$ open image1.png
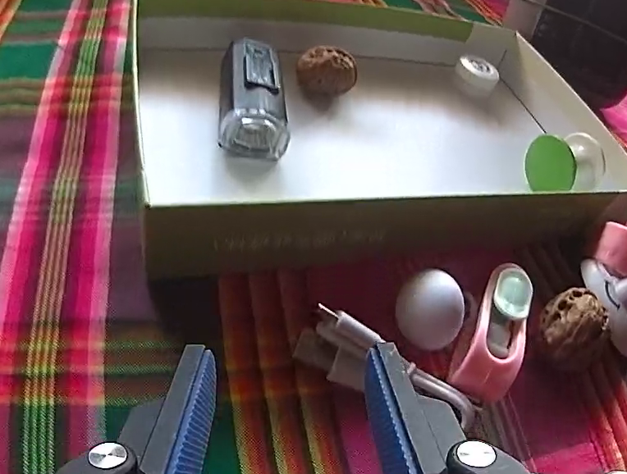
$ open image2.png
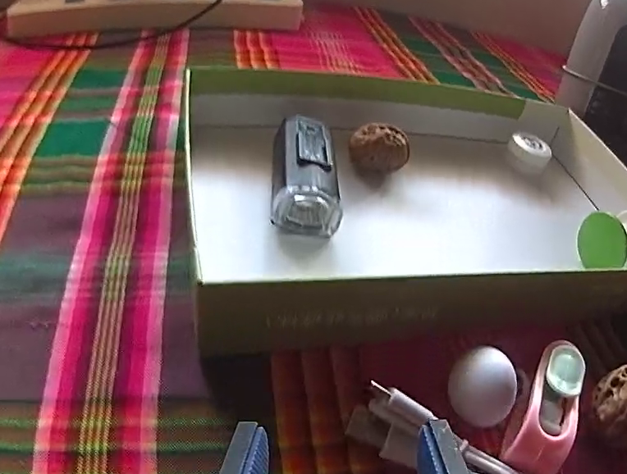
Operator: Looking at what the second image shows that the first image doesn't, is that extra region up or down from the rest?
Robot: Up
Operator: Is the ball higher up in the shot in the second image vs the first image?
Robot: No
